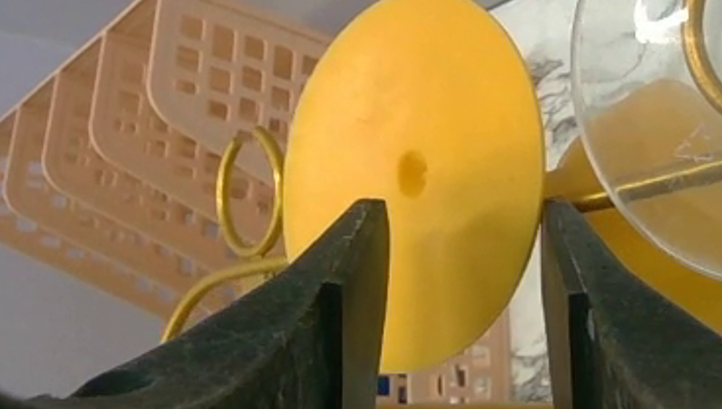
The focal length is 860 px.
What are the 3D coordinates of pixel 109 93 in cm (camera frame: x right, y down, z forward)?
(-15.3, -7.0, 55.4)

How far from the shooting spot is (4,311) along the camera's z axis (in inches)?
32.52

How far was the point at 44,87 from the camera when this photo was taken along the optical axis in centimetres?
63.9

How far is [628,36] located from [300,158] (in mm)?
83

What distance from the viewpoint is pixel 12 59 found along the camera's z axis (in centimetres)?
86.9

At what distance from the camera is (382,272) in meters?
0.123

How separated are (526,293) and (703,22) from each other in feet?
1.626

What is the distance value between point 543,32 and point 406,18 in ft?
1.622

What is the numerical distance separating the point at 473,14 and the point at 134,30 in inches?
17.35

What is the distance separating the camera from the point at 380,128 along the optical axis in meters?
0.166

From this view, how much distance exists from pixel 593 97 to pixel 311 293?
52 mm

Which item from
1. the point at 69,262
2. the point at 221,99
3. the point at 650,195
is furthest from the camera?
the point at 69,262

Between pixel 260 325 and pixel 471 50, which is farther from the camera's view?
pixel 471 50

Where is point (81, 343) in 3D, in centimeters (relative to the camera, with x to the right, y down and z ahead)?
(-25.4, 12.5, 85.9)

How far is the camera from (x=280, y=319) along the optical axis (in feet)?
0.316

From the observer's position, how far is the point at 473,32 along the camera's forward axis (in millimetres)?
150

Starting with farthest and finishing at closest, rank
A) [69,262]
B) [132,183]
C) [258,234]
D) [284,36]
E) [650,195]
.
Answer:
1. [69,262]
2. [132,183]
3. [258,234]
4. [284,36]
5. [650,195]

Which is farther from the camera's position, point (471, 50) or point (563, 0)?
point (563, 0)

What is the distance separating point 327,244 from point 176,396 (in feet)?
0.176

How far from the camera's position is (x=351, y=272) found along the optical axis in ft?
0.371

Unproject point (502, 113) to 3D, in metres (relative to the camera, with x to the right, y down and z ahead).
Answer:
(0.024, -0.016, 0.144)

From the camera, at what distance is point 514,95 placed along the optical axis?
142 millimetres

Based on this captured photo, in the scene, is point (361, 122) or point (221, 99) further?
point (221, 99)
